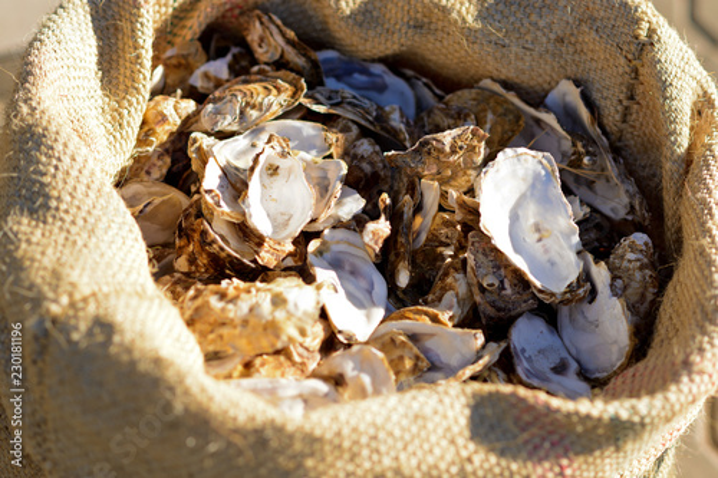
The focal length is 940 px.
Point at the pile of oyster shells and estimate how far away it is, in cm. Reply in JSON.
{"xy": [385, 223], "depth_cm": 54.3}
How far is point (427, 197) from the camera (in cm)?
55.5
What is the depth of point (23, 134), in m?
0.485
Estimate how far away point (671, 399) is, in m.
0.448
